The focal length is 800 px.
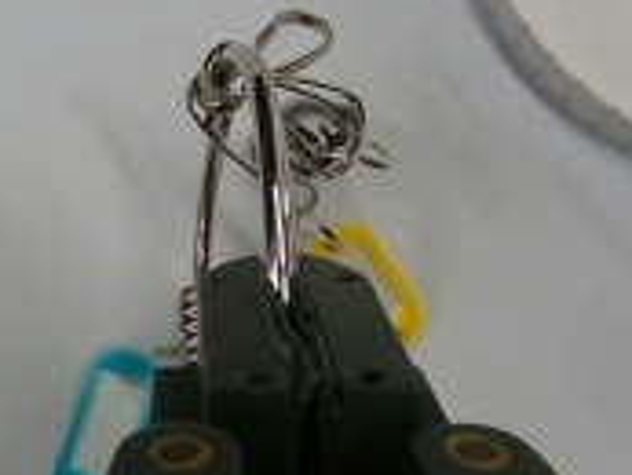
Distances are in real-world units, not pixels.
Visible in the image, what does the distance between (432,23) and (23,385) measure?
0.498 feet

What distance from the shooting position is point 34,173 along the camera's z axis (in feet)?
0.727

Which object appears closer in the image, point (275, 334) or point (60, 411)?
point (275, 334)

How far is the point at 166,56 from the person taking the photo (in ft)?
0.743

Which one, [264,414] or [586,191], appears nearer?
[264,414]

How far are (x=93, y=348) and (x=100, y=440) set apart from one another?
0.083 feet

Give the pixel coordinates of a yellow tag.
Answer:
(381, 279)

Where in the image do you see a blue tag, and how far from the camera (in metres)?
(96, 429), 0.211 metres

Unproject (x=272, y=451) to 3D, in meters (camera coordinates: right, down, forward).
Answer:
(-0.005, 0.022, 0.080)

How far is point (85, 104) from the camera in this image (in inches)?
8.84

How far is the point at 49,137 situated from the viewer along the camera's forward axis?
0.223 m

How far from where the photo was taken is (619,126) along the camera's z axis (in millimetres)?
215

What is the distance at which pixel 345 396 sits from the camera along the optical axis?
0.081m

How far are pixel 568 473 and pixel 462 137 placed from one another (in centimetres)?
9.2

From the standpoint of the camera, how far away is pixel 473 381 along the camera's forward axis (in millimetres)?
214

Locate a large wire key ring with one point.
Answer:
(242, 177)

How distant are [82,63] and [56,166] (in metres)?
0.031

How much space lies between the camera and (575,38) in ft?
0.698

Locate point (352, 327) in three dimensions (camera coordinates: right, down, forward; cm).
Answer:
(0.4, 1.1, 9.4)
